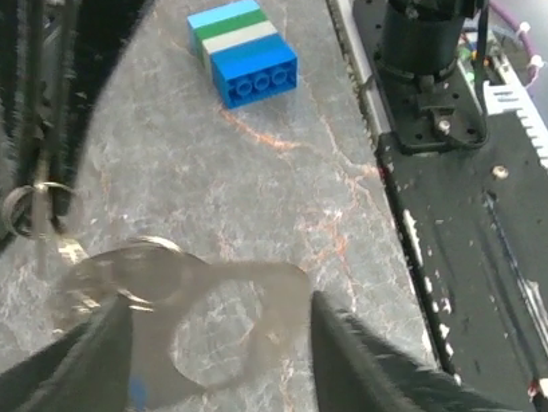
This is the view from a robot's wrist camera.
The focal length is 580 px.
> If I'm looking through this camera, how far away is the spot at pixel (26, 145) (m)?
0.120 metres
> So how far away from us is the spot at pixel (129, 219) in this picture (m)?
0.423 metres
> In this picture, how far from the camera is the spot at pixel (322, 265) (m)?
0.400 metres
